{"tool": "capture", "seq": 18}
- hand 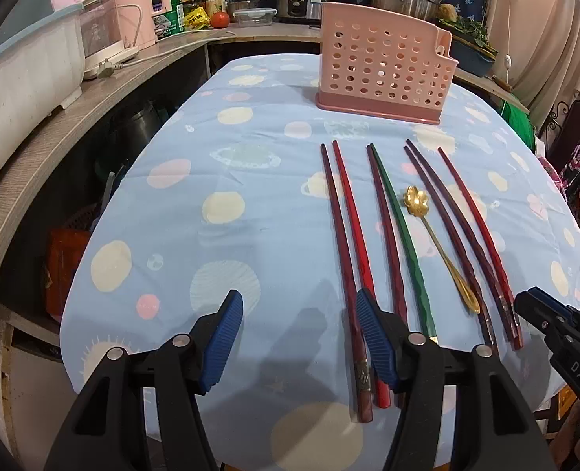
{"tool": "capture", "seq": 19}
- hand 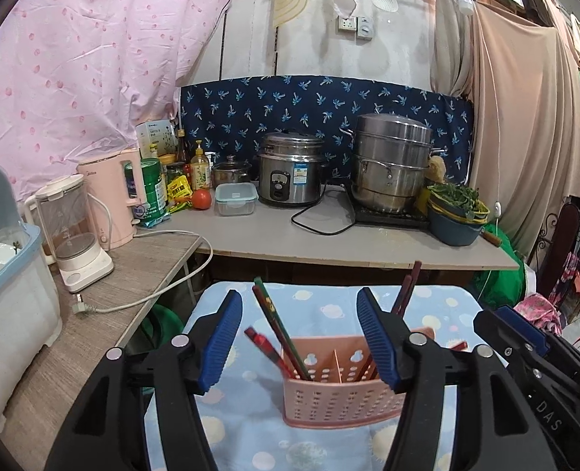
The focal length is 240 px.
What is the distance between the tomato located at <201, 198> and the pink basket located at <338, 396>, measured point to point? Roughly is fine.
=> 0.77 m
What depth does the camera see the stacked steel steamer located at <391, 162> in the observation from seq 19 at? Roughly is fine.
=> 0.68 m
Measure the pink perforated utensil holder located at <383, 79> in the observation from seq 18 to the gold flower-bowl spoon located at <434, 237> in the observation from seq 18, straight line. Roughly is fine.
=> 0.20 m
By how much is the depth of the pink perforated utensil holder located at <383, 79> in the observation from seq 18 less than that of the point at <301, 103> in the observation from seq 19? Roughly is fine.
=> 0.71 m
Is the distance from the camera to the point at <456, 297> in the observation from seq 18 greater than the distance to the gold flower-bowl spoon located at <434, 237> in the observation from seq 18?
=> No
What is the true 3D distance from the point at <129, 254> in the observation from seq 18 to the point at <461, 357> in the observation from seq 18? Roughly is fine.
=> 0.22 m
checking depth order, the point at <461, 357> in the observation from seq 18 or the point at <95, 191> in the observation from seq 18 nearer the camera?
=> The point at <461, 357> in the observation from seq 18
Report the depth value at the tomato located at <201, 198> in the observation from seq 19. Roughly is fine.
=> 0.82 m
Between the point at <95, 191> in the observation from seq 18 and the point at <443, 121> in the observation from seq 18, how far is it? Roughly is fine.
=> 0.72 m
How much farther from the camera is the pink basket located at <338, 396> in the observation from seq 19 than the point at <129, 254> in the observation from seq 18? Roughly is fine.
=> 0.05 m
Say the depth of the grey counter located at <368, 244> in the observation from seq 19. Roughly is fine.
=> 0.66 m
